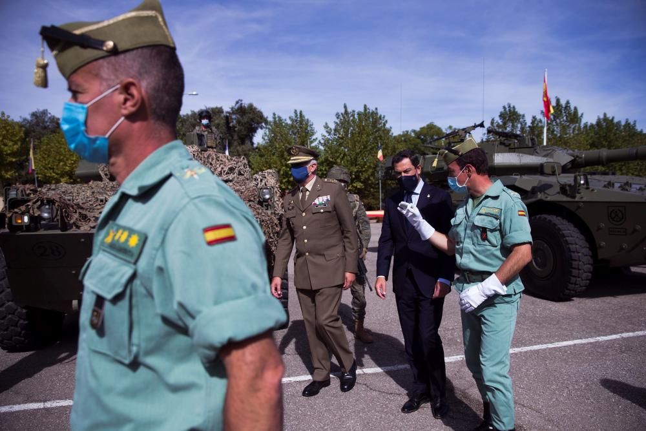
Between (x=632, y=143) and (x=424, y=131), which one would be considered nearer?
(x=632, y=143)

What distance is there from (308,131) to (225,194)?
28943mm

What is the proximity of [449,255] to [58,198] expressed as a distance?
357cm

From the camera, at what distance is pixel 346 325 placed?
19.8 feet

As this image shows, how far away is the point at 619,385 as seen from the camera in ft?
13.0

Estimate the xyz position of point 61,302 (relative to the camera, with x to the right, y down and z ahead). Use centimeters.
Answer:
(-248, 83, 459)

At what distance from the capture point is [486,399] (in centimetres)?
313

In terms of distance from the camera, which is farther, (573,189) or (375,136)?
(375,136)

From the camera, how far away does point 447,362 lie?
15.0 ft

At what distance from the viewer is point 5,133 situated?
1276 inches

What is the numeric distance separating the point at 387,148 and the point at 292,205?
2561 cm

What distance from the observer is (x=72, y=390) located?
421 centimetres

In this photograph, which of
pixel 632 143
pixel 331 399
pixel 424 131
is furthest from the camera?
pixel 424 131

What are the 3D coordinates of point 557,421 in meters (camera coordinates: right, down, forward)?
(1.65, 1.45, 3.39)

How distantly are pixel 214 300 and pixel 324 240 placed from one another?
326 cm

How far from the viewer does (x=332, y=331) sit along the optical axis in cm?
406

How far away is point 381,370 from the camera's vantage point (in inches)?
176

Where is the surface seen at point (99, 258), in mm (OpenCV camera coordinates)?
(-540, 105, 1172)

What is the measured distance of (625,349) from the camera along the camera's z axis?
4.81 m

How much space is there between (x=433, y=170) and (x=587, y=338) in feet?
9.03

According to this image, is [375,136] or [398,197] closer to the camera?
[398,197]

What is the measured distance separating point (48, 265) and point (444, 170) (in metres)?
7.19

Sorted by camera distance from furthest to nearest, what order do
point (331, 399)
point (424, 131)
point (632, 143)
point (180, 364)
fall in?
point (424, 131) > point (632, 143) > point (331, 399) > point (180, 364)
